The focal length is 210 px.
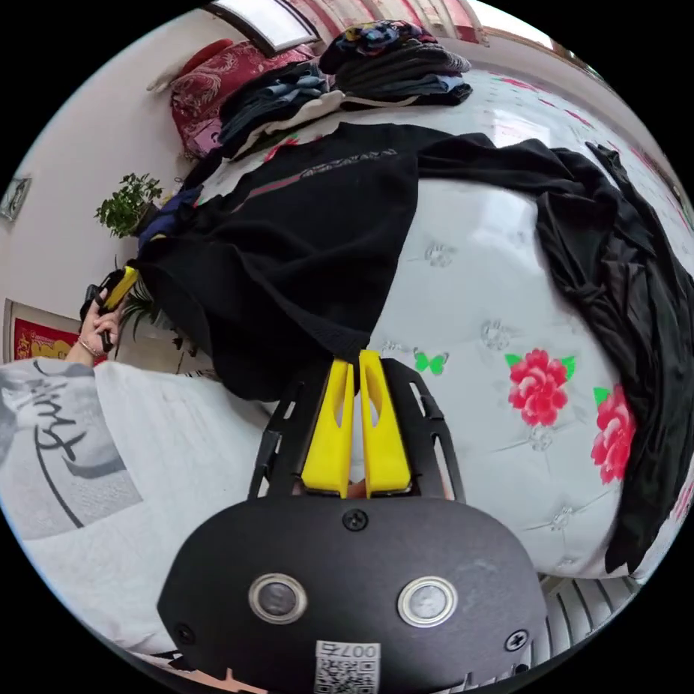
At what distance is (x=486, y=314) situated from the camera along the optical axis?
213 mm

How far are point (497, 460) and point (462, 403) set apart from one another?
3.11 inches

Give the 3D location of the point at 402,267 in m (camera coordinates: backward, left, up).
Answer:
(-0.260, -0.072, 0.104)

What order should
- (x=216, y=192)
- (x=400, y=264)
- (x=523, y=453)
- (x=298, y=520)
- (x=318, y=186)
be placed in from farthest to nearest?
(x=216, y=192), (x=318, y=186), (x=400, y=264), (x=523, y=453), (x=298, y=520)

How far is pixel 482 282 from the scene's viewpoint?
0.22 m

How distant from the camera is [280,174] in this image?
16.32 inches

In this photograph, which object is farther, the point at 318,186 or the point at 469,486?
the point at 318,186

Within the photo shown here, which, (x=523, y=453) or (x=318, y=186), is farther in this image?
(x=318, y=186)

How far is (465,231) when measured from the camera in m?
0.24

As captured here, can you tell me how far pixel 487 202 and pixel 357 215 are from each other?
204 mm

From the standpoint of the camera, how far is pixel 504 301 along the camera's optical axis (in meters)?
0.21

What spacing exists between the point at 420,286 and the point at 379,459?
230 millimetres

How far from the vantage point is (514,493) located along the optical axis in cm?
15.4

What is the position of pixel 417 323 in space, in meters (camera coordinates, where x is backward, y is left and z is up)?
(-0.240, -0.084, 0.029)

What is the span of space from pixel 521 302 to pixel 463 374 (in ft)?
0.39

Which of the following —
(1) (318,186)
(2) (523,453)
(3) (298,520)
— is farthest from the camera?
(1) (318,186)

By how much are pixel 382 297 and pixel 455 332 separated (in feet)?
0.33

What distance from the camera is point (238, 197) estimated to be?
1.527ft

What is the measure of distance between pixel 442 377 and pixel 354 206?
293 millimetres

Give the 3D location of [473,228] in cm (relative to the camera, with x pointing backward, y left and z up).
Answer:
(-23.4, -17.3, 16.4)

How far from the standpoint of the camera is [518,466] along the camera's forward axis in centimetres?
16.3

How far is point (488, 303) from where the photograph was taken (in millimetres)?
214
